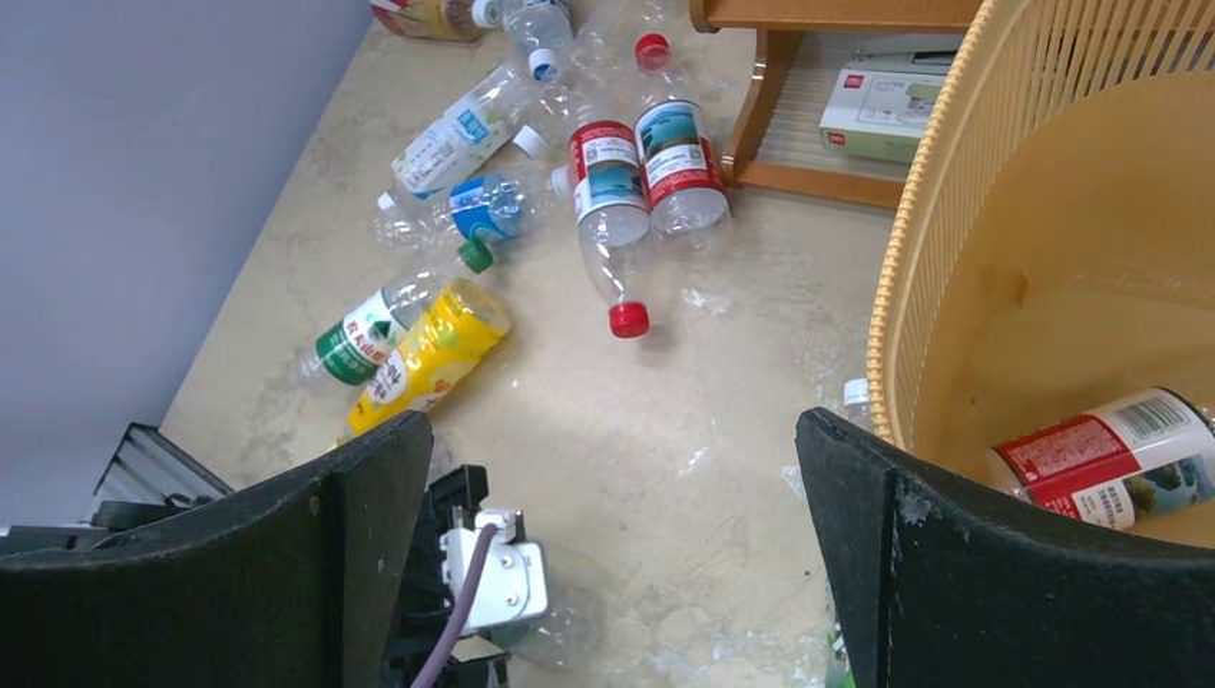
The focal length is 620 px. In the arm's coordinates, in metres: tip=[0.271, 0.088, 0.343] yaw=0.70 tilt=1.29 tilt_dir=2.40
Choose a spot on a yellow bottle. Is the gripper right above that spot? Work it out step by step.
Yellow bottle: pixel (453, 336)
Spot straight below the gripper: (818, 528)
Error right in the picture ≈ -0.277 m
Error up in the picture ≈ 0.166 m
Picture right, in the arm's axes = (cos(yaw), sin(yaw)) = (cos(0.70), sin(0.70)) = (0.765, 0.644)
Picture up, in the arm's axes = (-sin(yaw), cos(yaw)) = (-0.644, 0.765)
Move = error right × picture right + error up × picture up = -0.277 × (0.765, 0.644) + 0.166 × (-0.644, 0.765) = (-0.319, -0.051) m
New position = tip + move = (0.271, 0.088) + (-0.319, -0.051) = (-0.048, 0.037) m
Length of the move = √((-0.319)² + (-0.051)²) = 0.323 m
Lined up (within 0.02 m)? 0.323 ≥ 0.02, so no
